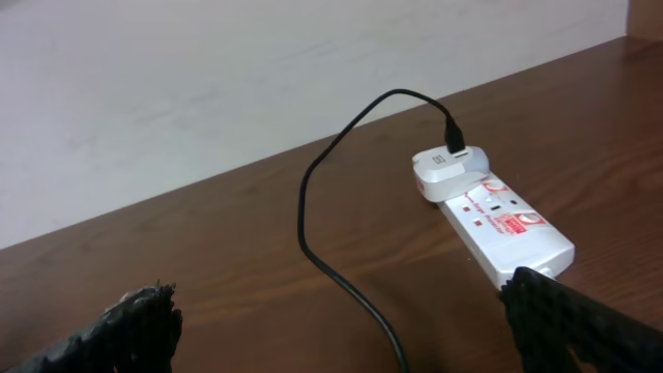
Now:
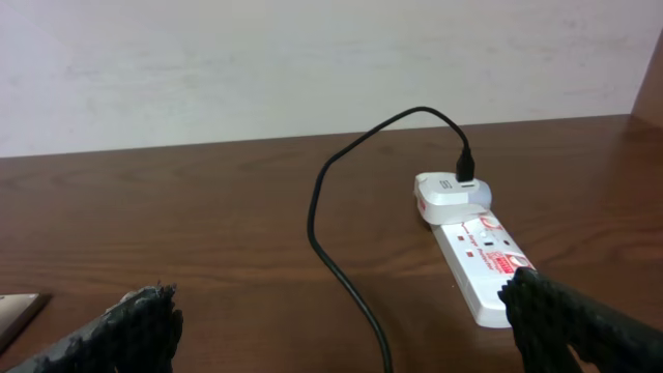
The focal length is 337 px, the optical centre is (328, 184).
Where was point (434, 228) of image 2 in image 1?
[440, 205]
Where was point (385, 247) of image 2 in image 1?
[396, 235]
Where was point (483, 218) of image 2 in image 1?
[485, 183]
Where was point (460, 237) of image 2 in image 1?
[466, 208]
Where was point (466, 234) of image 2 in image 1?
[471, 204]
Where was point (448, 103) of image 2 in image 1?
[433, 76]
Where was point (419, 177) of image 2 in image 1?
[414, 158]
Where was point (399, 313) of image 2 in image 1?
[419, 298]
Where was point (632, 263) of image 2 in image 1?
[653, 191]
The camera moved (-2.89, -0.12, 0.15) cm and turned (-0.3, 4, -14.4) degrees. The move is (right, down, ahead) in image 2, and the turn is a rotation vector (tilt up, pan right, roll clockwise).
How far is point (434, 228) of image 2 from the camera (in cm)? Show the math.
Match in image 1: (440, 205)
Lens distortion: small
Corrected for the turn = (440, 205) rotated by (0.3, -4, 14.4) degrees = (406, 227)
Disparity in x = 406 - 434 = -28 px
Pixels from centre = 406 - 328 = 78 px
Depth = (focal length * move right - pixels from centre * move ahead) / disparity = (337 * (-2.89) - 78 * 0.15) / (-28) = (-973.93 - 11.7) / (-28) = -985.63 / (-28) = 35.2 cm
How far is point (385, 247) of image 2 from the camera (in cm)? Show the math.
Match in image 1: (396, 235)
Lens distortion: small
Corrected for the turn = (396, 235) rotated by (0.3, -4, 14.4) degrees = (358, 245)
Disparity in x = 358 - 385 = -27 px
Pixels from centre = 358 - 328 = 30 px
Depth = (focal length * move right - pixels from centre * move ahead) / disparity = (337 * (-2.89) - 30 * 0.15) / (-27) = (-973.93 - 4.5) / (-27) = -978.43 / (-27) = 36.2 cm
